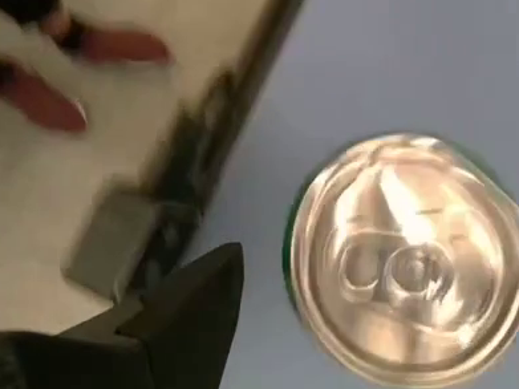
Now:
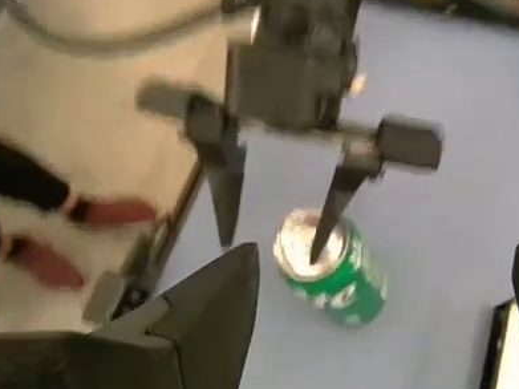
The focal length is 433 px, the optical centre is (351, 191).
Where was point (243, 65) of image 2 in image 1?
moved
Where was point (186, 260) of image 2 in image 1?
[264, 166]
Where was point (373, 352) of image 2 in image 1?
out of view
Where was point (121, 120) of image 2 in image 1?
out of view
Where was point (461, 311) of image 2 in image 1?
out of view
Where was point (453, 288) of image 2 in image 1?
out of view
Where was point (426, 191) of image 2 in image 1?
out of view
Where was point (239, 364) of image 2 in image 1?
on the gripper
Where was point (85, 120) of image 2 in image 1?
out of view
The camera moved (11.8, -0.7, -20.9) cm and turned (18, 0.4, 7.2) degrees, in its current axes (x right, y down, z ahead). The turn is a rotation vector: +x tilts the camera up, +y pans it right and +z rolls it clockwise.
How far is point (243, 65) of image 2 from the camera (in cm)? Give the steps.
In image 1: it moved, so can't triangulate
Depth by eye ≈ 21.3 cm
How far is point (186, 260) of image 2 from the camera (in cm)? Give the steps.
In image 1: (264, 166)
Lens distortion: small
With the camera's turn undone = (264, 166) rotated by (-18, -0.4, -7.2) degrees = (264, 316)
Disparity in x = 264 - 186 = 78 px
Pixels from centre = 264 - 351 = -87 px
Depth = (focal length · move right - pixels from centre · move ahead) / disparity = (433 · 11.8 - (-87) · (-20.9)) / 78 = (5109.4 - 1818.3) / 78 = 3291.1 / 78 = 42.2 cm
